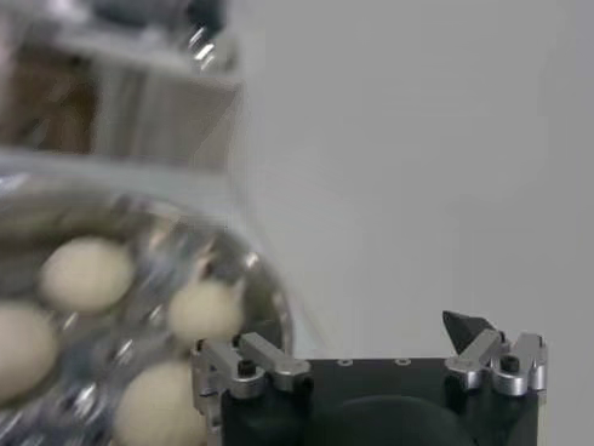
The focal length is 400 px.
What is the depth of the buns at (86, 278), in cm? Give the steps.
Actual size ≈ 7.5 cm
Edge pixels: (80, 311), (94, 236)
Size in the image = √((94 − 80)² + (311 − 236)²) = 76 px
Depth = focal length × actual size / size in the image = 400 × 7.5 / 76 = 39.5 cm
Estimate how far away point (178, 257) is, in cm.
46.2
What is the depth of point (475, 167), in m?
0.454
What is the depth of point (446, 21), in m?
0.483
